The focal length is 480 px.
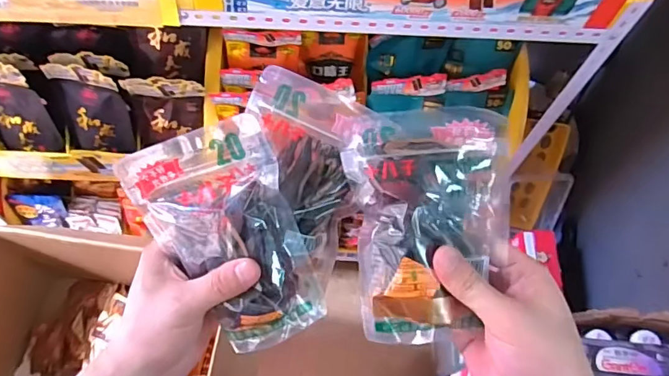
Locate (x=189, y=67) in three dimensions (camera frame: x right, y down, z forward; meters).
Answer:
(-0.289, -0.239, 0.922)

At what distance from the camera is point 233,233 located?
339mm

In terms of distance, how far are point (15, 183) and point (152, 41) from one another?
0.629 metres

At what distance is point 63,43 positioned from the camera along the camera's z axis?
0.870m

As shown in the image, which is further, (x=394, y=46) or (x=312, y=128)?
(x=394, y=46)

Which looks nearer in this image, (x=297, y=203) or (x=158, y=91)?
(x=297, y=203)

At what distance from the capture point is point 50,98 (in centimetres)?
88.8

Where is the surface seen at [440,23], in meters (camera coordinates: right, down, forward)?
(0.147, -0.233, 0.685)

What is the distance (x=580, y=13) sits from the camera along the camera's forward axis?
670 mm

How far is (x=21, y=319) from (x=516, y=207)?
120.8cm

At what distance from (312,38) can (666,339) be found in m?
0.757

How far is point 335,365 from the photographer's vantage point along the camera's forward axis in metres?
1.431

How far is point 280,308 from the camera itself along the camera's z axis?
1.141 feet

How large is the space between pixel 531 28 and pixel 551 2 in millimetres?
48

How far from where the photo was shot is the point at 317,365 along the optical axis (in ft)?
4.678

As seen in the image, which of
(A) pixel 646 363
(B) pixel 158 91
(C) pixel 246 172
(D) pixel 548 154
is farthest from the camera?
(D) pixel 548 154

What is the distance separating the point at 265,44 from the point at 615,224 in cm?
78.0

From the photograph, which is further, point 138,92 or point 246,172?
point 138,92

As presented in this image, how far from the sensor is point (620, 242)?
990 millimetres

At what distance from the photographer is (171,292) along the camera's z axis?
340 mm

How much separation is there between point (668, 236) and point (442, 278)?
2.352 feet

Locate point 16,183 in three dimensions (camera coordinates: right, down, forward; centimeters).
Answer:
(-82.6, -1.1, 118.4)

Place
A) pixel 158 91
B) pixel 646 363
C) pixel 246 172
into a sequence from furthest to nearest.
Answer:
pixel 158 91 → pixel 646 363 → pixel 246 172
